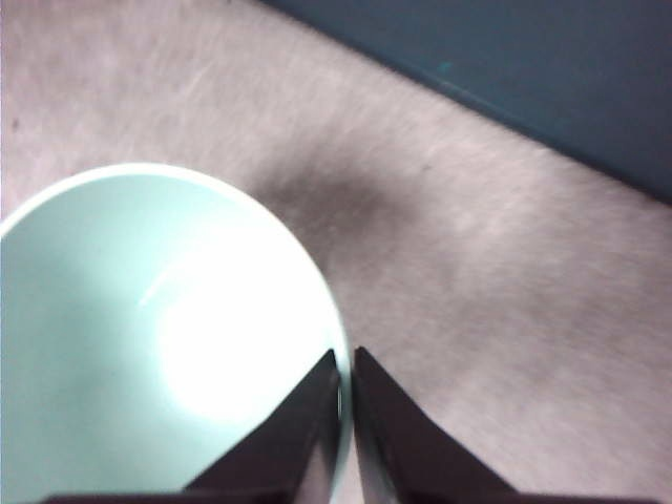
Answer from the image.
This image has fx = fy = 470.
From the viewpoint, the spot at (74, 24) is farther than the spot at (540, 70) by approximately 5.0cm.
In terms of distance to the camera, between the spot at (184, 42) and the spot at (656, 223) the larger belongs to the spot at (184, 42).
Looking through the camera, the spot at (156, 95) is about 21.4cm away.
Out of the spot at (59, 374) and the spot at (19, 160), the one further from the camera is the spot at (19, 160).
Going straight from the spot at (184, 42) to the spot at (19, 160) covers 9.7cm.
